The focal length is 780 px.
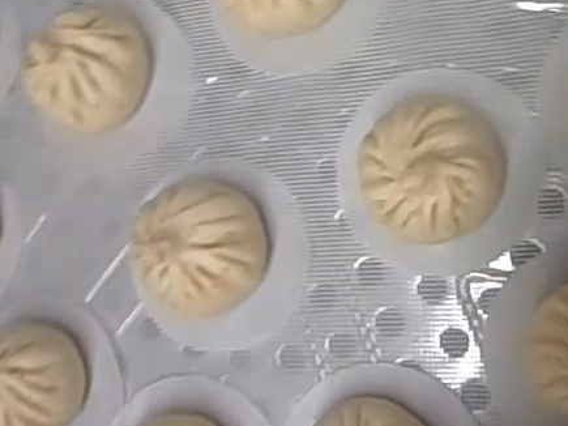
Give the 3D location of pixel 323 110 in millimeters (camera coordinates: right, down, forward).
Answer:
(20, -53, 403)

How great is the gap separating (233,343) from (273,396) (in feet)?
0.113

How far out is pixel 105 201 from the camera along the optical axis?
1.429 feet

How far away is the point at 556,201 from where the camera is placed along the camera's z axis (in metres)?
0.365

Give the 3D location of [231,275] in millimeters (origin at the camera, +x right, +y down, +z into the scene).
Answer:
(-25, 29, 369)

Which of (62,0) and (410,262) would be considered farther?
(62,0)

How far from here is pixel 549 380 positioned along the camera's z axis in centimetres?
31.5

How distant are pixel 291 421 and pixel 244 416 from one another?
25 mm

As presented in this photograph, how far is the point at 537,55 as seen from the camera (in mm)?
367

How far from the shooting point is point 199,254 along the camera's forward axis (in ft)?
1.184

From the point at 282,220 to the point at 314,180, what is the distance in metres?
0.025

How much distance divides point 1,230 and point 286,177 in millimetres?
172

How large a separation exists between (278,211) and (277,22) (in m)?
0.092

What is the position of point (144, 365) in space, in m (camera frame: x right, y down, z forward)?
(-0.074, 0.081, 0.414)

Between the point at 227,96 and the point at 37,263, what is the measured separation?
0.469 ft

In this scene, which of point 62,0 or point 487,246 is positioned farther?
point 62,0

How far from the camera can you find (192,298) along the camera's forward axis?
37.0 cm

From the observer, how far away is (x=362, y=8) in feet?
1.303

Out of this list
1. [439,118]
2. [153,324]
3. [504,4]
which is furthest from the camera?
[153,324]

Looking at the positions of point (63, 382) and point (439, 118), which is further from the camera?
point (63, 382)

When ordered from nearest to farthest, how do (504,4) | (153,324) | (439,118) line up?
(439,118), (504,4), (153,324)

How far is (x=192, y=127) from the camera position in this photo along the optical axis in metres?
0.422

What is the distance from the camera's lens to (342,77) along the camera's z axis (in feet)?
1.314
